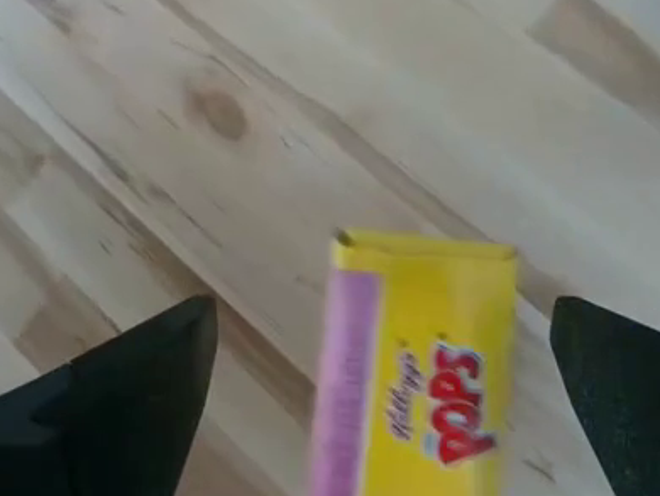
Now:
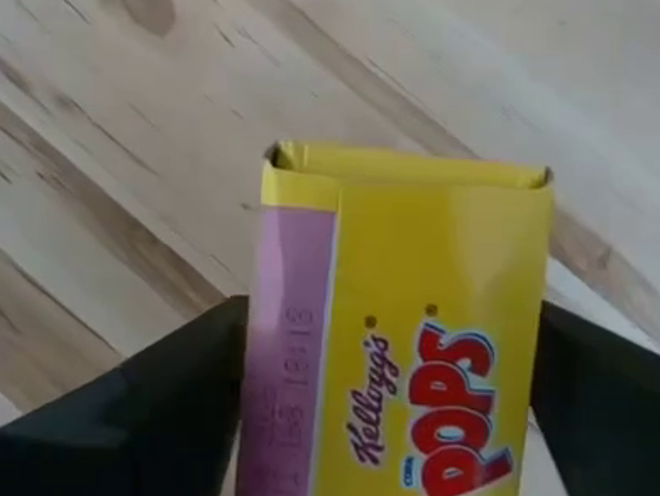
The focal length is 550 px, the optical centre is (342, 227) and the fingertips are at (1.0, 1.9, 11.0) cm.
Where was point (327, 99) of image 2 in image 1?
[364, 190]
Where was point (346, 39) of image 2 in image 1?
[380, 145]
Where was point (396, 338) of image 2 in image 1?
[419, 354]
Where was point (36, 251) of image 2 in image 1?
[125, 308]
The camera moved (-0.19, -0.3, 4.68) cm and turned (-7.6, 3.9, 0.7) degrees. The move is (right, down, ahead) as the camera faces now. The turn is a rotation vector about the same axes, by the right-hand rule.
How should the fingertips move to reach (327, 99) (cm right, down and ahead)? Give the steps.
Same point in image 1: (364, 190)
Lens distortion: small
Corrected for the turn = (364, 190) rotated by (7.6, -3.9, -0.7) degrees = (326, 116)
Shift in y = 116 − 99 = 17 px
Pixels from centre = 116 − 227 = -111 px
Depth = (focal length × move down − pixels from centre × move ahead) / shift = (550 × (-0.3) − (-111) × 4.68) / 17 = (-165 − (-519.48)) / 17 = 354.48 / 17 = 20.9 cm
Right of the camera = (x − centre x) × depth / focal length = (327 − 342) × 20.9 / 550 = -0.6 cm
Down from the camera = (y − centre y) × depth / focal length = (99 − 227) × 20.9 / 550 = -4.9 cm
From the fingertips = (right, down, depth) − fingertips = (-0.6, -4.9, 20.9) − (1.0, 1.9, 11.0) = (-1.6, -6.8, 9.9) cm
Between the fingers? no
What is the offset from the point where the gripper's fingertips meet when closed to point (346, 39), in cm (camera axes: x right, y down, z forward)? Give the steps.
Same point in image 1: (380, 145)
Lens distortion: small
Corrected for the turn = (380, 145) rotated by (7.6, -3.9, -0.7) degrees = (342, 68)
Shift in y = 68 − 39 = 29 px
Pixels from centre = 68 − 227 = -159 px
Depth = (focal length × move down − pixels from centre × move ahead) / shift = (550 × (-0.3) − (-159) × 4.68) / 29 = (-165 − (-744.12)) / 29 = 579.12 / 29 = 20.0 cm
Right of the camera = (x − centre x) × depth / focal length = (346 − 342) × 20.0 / 550 = 0.1 cm
Down from the camera = (y − centre y) × depth / focal length = (39 − 227) × 20.0 / 550 = -6.8 cm
From the fingertips = (right, down, depth) − fingertips = (0.1, -6.8, 20.0) − (1.0, 1.9, 11.0) = (-0.9, -8.7, 9.0) cm
Between the fingers? no
